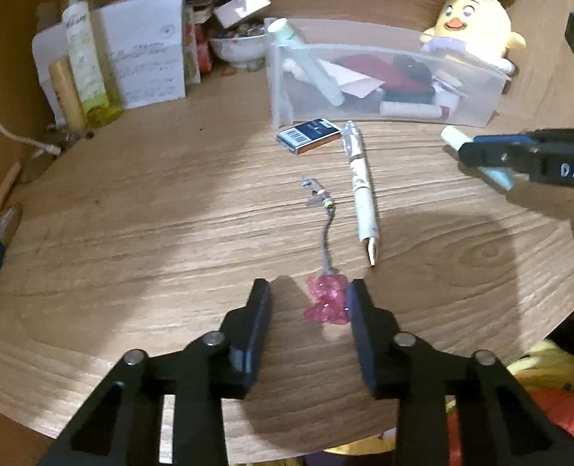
Prompt: Which lies at a shorter distance from the camera: the spot at (266, 396) or the spot at (131, 163)?
Response: the spot at (266, 396)

Prompt: How far is the spot at (380, 110) from me, looking through this camera? Round it. Say it as you would aloud.
Response: nine inches

Prompt: The spot at (470, 214) — depth? Round it. Say it as you would aloud.
Response: six inches

